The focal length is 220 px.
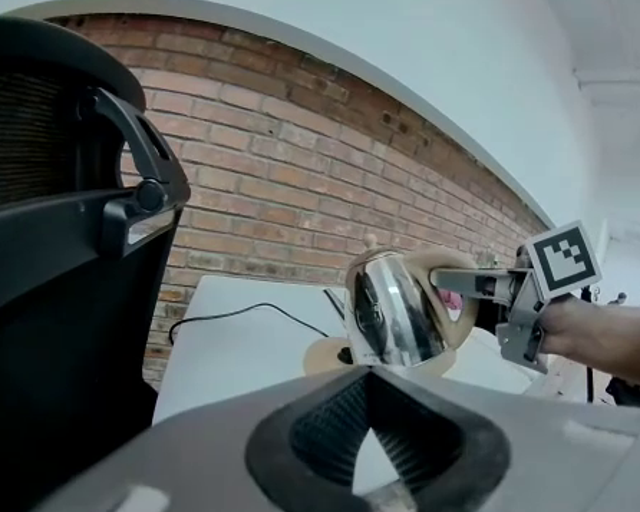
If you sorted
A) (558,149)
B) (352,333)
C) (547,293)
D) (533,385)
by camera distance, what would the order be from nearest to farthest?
(547,293) < (352,333) < (533,385) < (558,149)

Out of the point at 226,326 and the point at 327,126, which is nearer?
the point at 226,326

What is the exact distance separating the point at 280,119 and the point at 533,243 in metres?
0.664

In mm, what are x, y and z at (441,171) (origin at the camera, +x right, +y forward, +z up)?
(497, 781, 366)

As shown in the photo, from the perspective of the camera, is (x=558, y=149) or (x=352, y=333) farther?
(x=558, y=149)

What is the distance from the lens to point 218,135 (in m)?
0.551

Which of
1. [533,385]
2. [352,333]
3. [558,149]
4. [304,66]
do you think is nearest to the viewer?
[352,333]

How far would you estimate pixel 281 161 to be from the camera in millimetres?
619

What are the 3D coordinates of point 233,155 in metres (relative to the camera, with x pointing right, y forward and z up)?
(-0.251, 0.579, 0.277)

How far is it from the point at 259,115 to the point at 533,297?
719mm

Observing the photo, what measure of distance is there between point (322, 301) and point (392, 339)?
0.408 m

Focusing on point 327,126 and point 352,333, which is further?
point 327,126

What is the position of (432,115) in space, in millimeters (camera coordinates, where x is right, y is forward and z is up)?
(361, 593, 490)

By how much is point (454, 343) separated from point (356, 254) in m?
0.560

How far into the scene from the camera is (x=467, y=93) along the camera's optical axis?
0.553 m

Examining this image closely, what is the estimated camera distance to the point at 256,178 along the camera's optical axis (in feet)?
2.017

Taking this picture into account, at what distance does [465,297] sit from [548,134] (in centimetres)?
153.2

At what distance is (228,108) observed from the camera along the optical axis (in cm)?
53.4

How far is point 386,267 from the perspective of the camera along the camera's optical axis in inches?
11.02

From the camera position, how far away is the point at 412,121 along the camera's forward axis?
2.231 feet

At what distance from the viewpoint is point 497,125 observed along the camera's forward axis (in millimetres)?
631

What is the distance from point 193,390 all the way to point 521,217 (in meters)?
1.810

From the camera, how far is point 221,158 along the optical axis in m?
0.573
